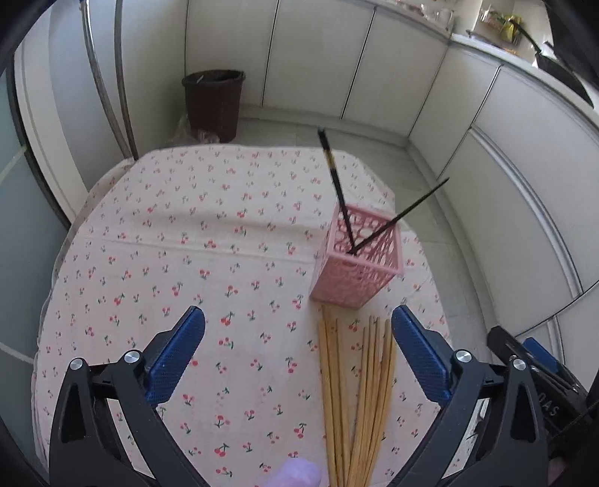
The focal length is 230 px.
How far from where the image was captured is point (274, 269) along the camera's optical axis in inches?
11.72

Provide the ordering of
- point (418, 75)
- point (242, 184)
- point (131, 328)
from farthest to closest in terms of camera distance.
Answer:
point (418, 75), point (242, 184), point (131, 328)

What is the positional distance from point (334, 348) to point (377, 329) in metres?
0.065

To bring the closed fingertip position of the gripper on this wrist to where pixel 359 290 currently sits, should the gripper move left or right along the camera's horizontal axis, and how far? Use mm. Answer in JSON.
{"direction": "right", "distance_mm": 66}

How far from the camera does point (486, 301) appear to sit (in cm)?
58.9

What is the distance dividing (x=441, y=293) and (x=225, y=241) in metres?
0.678

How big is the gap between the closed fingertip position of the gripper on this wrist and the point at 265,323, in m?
0.141

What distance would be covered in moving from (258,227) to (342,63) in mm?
957

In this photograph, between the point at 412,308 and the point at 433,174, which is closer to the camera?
the point at 412,308

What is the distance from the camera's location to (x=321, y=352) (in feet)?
0.794

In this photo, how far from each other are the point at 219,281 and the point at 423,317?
286 mm

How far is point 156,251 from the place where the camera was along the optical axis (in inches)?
10.96

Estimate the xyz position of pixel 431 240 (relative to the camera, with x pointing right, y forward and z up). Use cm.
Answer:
(50.3, 77.5, 1.6)

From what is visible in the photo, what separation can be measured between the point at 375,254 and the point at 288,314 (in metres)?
0.126

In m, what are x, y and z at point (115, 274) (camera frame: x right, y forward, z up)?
(-0.254, 0.242, -0.041)

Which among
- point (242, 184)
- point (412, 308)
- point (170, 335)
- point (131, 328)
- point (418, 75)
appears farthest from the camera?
point (418, 75)

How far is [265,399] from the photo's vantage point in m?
0.202

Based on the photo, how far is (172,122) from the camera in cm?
80.3

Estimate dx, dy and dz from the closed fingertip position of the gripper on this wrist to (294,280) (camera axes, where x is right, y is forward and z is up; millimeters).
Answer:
(-6, 163, -11)

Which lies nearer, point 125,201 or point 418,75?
point 125,201

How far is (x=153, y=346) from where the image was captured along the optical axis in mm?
71

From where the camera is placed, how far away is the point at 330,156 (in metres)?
0.208

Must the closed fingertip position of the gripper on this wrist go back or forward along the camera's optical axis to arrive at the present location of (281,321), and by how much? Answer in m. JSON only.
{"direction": "forward", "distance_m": 0.128}

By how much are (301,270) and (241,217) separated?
0.378 feet

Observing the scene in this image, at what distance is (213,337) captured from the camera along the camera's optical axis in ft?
0.763

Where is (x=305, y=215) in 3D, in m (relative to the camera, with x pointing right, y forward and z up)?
(0.009, 0.350, 0.044)

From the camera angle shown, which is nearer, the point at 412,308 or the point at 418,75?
the point at 412,308
